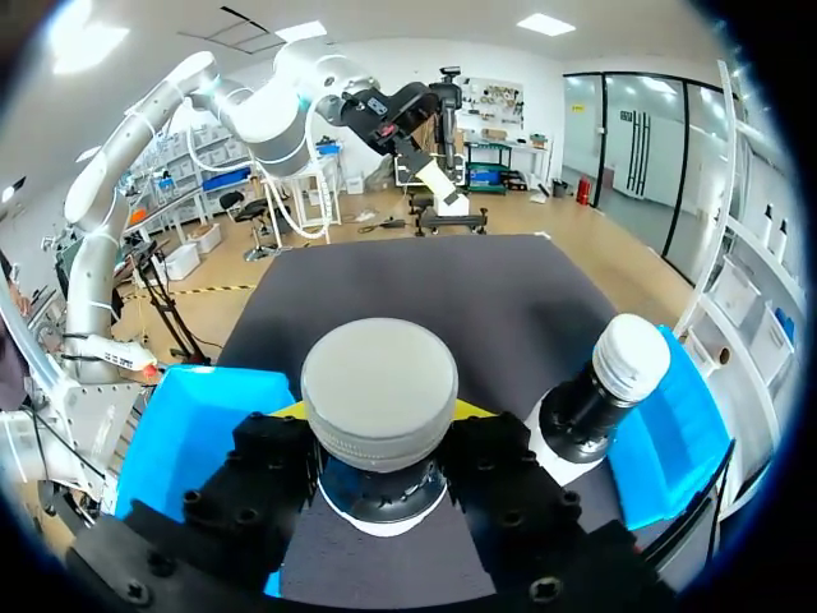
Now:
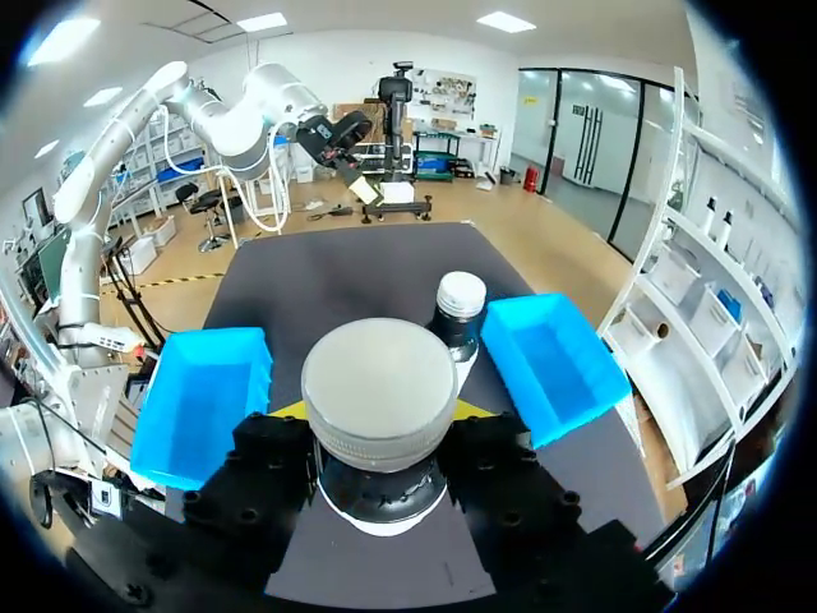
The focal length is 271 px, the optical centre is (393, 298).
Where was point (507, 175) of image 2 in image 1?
[560, 187]
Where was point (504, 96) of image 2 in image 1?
[552, 104]
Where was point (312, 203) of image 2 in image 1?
[363, 215]
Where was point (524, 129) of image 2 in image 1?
[573, 138]
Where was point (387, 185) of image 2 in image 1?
[441, 197]
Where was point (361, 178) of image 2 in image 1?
[432, 163]
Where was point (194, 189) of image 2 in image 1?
[239, 197]
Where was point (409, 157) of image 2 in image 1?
[461, 169]
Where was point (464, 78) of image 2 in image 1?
[510, 86]
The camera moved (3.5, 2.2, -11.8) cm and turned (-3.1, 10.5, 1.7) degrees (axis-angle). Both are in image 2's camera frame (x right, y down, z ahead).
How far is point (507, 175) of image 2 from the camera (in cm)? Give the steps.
Match in image 1: (560, 187)
Lens distortion: too large to triangulate
Depth by eye ≈ 374.6 cm
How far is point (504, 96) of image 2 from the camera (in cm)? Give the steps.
Match in image 1: (552, 104)
Lens distortion: too large to triangulate
Depth by eye ≈ 336.2 cm
